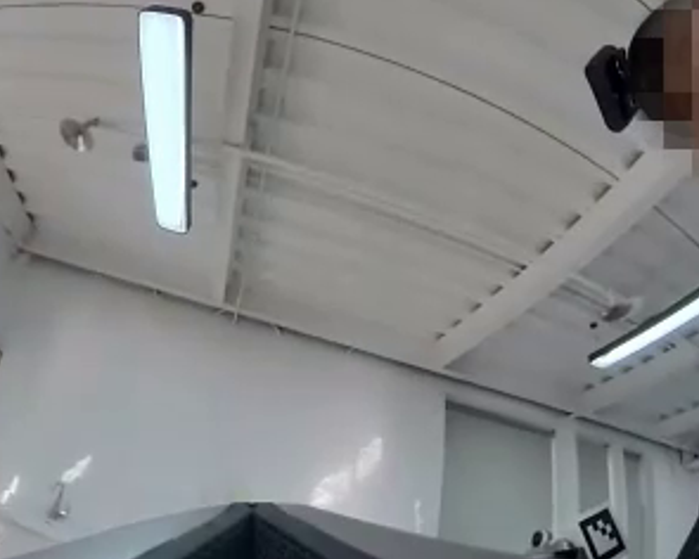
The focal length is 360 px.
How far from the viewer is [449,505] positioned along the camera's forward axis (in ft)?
9.241

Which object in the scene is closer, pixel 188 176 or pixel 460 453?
pixel 188 176

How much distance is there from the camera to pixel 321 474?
245.1 cm

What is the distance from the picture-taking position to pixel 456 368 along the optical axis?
3274mm

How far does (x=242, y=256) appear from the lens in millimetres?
2646

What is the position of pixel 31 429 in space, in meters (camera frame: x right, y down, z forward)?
(-2.254, 1.056, 1.773)

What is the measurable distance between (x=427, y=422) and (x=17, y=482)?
10.941 feet

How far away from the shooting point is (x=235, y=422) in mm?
2441

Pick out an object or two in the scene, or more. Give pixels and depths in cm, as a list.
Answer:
- long strip lamp (167, 121): 139.8 cm

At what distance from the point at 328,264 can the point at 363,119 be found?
43.96 inches

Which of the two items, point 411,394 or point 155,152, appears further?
point 411,394

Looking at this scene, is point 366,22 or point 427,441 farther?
point 427,441

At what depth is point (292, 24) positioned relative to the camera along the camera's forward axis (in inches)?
56.03

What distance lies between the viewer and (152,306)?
2741 millimetres

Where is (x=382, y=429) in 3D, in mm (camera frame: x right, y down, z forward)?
(313, 1229, 2859)

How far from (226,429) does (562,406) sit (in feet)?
11.122

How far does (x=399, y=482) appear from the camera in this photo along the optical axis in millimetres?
2646

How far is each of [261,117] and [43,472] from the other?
2733 mm
